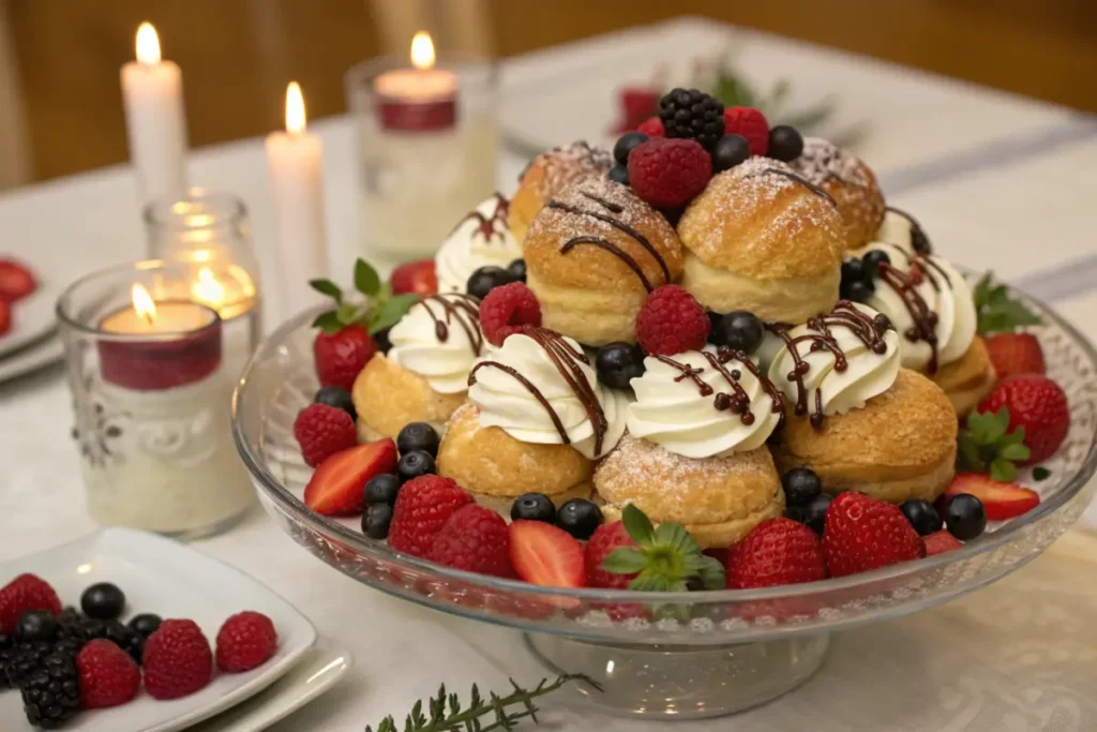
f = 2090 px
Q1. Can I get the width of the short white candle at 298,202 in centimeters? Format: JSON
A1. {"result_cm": 2.0}

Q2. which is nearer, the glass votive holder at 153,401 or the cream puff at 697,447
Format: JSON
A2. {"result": "cream puff"}

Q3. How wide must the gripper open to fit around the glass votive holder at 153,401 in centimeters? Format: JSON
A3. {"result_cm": 6.1}

